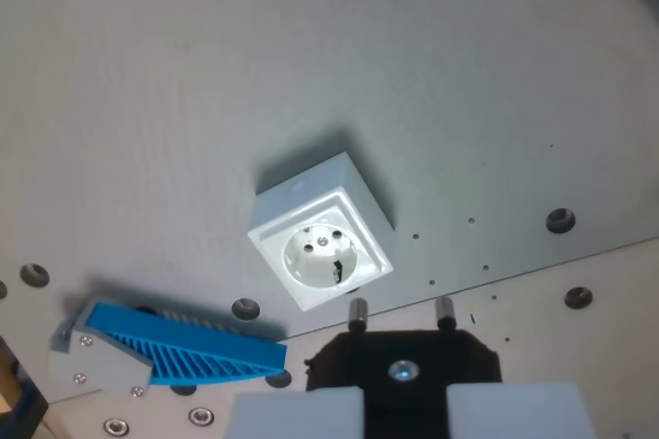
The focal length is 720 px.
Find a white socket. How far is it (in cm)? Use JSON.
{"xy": [321, 231], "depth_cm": 41.1}
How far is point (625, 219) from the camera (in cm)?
45.1
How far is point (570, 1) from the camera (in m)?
0.387
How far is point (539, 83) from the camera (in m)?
0.408
